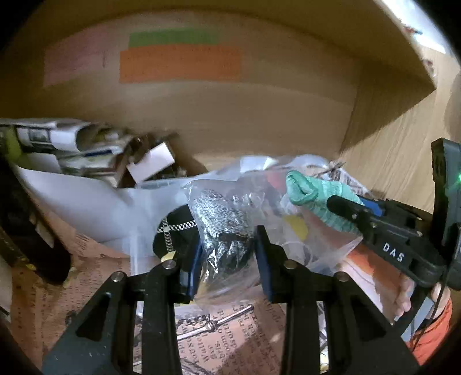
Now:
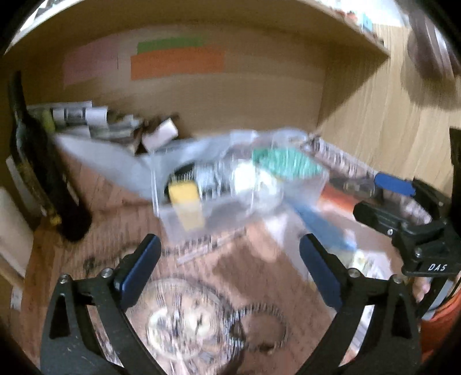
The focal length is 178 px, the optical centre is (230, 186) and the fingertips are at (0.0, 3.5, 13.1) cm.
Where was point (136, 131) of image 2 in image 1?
[119, 156]
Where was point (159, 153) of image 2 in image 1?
[148, 189]
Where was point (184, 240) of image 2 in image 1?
[177, 317]
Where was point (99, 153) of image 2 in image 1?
[69, 190]
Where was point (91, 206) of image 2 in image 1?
[69, 248]
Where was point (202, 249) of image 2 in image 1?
[198, 330]
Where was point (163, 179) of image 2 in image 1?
[153, 224]
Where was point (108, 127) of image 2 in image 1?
[81, 154]
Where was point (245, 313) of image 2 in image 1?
out of view
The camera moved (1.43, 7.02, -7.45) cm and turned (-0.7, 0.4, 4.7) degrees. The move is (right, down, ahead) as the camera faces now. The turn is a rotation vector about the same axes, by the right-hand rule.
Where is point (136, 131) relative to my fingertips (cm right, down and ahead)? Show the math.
In image 1: (119, 156)
Lens distortion: too large to triangulate
Depth ≈ 28.2 cm
Right of the camera ≈ -17.3 cm
Down from the camera ≈ -10.2 cm
From the fingertips = (right, down, depth) - fingertips = (-17.3, -10.2, 28.2) - (0.0, 3.5, 13.1) = (-17.3, -13.7, 15.1) cm
Would the fingertips close on that exact spot? no
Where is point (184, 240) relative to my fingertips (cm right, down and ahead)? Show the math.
In image 1: (177, 317)
Lens distortion: too large to triangulate
Depth ≈ 22.0 cm
Right of the camera ≈ -6.0 cm
Down from the camera ≈ 7.0 cm
From the fingertips = (right, down, depth) - fingertips = (-6.0, 7.0, 22.0) - (0.0, 3.5, 13.1) = (-6.0, 3.5, 8.9) cm
Would the fingertips close on that exact spot? no
